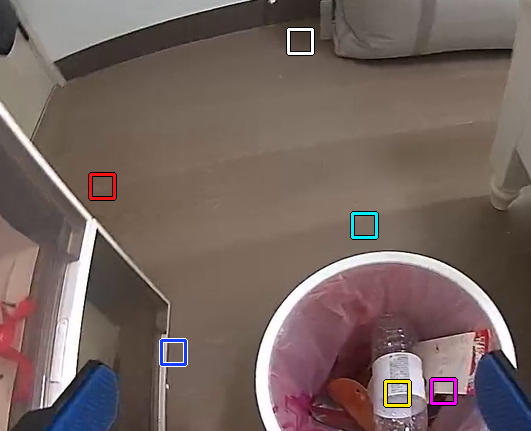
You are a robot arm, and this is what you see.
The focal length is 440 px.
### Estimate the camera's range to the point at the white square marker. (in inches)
roughly 46.2 in

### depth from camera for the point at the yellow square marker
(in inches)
roughly 17.8 in

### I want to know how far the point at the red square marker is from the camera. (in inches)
roughly 40.6 in

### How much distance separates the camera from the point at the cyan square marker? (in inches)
roughly 32.1 in

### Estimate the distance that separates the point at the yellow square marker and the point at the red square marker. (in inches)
roughly 33.1 in

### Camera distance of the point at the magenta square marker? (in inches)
roughly 17.8 in

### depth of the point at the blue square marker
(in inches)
roughly 29.8 in

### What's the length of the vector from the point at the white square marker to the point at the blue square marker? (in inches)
roughly 34.8 in

